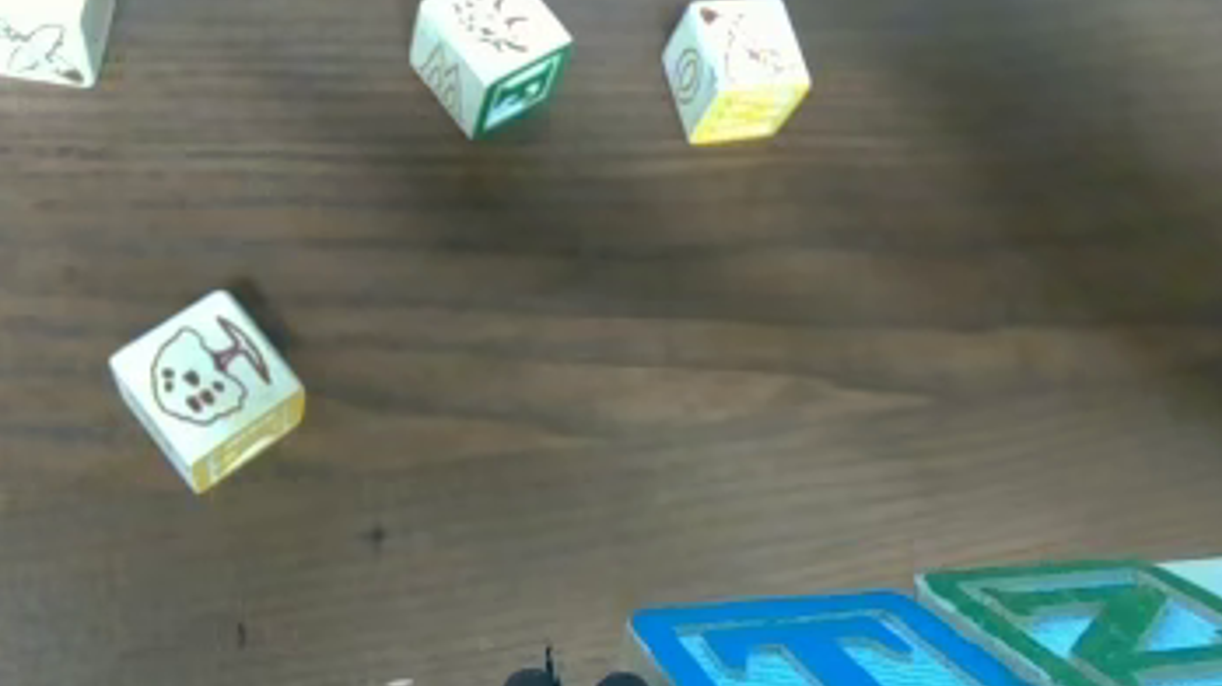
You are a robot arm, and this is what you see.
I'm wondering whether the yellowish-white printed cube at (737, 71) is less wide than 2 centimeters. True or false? False
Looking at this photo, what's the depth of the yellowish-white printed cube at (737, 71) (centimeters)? 31.5 centimeters
